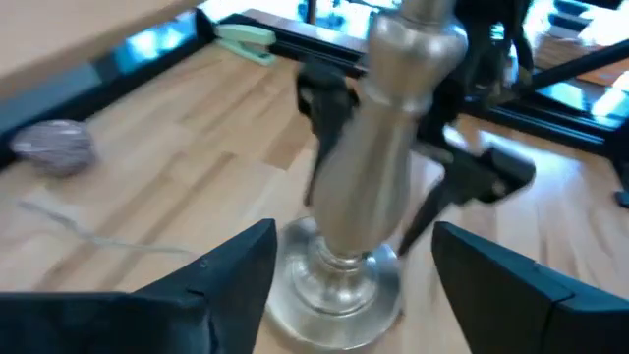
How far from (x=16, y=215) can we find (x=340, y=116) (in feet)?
1.129

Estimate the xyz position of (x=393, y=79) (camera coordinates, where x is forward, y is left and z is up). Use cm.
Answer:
(15.8, -3.8, 5.0)

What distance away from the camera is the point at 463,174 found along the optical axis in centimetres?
21.4

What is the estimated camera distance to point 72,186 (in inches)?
13.92

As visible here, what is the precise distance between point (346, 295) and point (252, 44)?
0.514 meters

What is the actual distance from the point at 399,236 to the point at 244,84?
37.8 cm

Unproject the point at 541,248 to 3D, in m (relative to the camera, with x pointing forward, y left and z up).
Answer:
(0.377, -0.268, -0.081)

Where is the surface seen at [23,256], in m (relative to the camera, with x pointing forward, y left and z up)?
(0.291, 0.272, -0.070)

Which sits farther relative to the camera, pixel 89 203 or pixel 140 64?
pixel 140 64

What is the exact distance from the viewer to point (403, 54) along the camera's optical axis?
14.9cm

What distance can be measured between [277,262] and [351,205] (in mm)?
138

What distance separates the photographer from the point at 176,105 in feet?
1.598

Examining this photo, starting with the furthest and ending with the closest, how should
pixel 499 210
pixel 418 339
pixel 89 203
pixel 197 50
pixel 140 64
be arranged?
pixel 197 50, pixel 140 64, pixel 499 210, pixel 89 203, pixel 418 339

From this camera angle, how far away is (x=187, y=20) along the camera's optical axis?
63.2 centimetres

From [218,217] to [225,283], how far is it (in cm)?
29.7

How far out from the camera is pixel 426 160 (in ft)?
1.541

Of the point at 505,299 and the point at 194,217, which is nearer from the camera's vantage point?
the point at 505,299

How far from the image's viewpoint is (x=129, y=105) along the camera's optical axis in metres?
0.471

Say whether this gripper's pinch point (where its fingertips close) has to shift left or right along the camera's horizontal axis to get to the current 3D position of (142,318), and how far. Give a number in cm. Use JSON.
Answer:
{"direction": "left", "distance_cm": 3.3}

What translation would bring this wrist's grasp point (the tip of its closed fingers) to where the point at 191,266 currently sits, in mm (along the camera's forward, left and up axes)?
(-38, 38, 0)

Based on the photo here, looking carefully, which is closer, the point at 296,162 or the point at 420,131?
the point at 420,131

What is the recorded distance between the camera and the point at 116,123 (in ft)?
1.443

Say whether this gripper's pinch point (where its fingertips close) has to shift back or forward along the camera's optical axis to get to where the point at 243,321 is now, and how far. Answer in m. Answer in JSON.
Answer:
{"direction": "back", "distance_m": 0.032}

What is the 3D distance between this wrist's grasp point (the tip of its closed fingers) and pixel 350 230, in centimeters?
11.5

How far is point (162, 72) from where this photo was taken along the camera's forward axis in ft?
1.804

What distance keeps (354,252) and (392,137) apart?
105 mm

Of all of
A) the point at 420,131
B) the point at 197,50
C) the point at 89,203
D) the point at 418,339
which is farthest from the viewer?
the point at 197,50
